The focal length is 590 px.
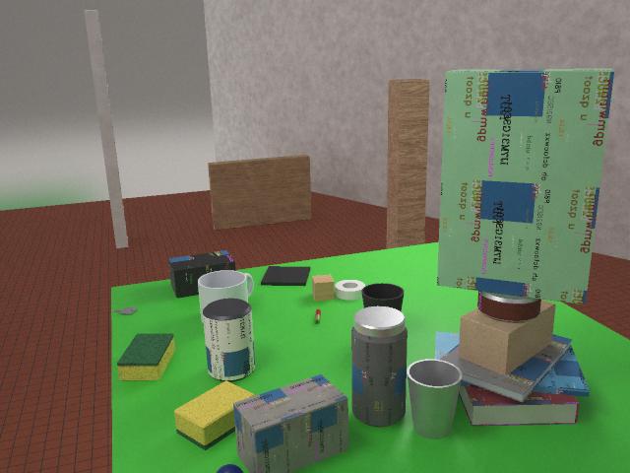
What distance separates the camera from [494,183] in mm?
778

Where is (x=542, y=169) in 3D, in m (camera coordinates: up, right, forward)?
(0.084, 0.288, 0.749)

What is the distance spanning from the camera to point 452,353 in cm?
86.6

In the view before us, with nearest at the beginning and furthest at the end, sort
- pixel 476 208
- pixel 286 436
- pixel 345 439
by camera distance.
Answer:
pixel 286 436 → pixel 345 439 → pixel 476 208

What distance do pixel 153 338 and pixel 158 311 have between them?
180 mm

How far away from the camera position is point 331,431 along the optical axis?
2.379ft

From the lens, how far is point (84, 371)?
247.0cm

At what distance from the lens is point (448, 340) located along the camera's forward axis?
0.928 metres

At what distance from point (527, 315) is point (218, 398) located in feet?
1.422

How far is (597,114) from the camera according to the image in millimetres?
707

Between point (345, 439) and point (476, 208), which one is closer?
point (345, 439)

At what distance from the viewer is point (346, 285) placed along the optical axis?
122.5cm

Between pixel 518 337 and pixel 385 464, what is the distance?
9.85 inches

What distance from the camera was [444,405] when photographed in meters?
0.742

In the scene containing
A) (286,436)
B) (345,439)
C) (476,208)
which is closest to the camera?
(286,436)

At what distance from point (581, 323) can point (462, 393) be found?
0.351m

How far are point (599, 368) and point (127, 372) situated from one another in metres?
0.729

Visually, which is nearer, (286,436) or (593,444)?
(286,436)

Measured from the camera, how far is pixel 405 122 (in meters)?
2.364

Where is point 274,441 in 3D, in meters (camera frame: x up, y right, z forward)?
(-0.237, -0.047, 0.685)

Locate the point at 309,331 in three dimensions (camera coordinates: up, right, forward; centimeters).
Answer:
(-17.0, -1.0, 106.1)

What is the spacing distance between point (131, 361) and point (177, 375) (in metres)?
0.074
